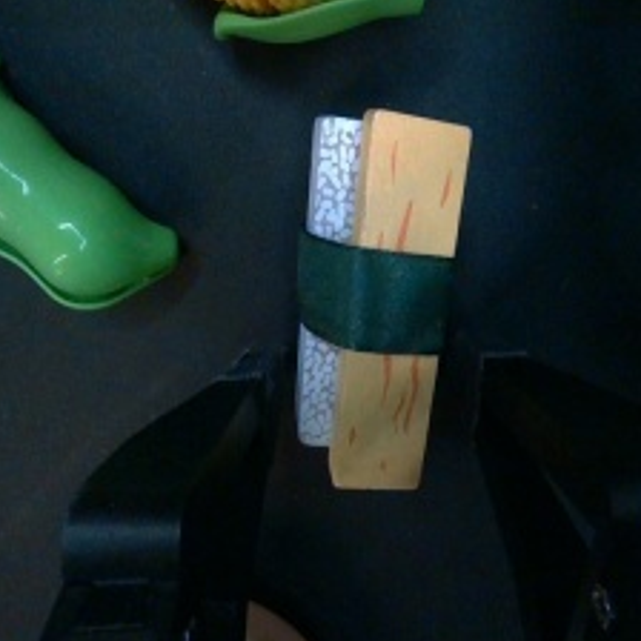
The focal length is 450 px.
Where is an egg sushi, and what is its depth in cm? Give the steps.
Location: (382, 293)
Opposite edges: (297, 290), (445, 309)
Apparent size = √((445 − 297)² + (309 − 290)²) = 149 px
Real size ≈ 4.1 cm
Depth = focal length × real size ÷ apparent size = 450 × 4.1 ÷ 149 = 12.4 cm
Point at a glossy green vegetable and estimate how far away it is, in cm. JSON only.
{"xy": [55, 207], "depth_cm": 11.9}
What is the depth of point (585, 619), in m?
0.079
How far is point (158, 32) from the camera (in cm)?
13.6
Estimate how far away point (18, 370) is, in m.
0.154
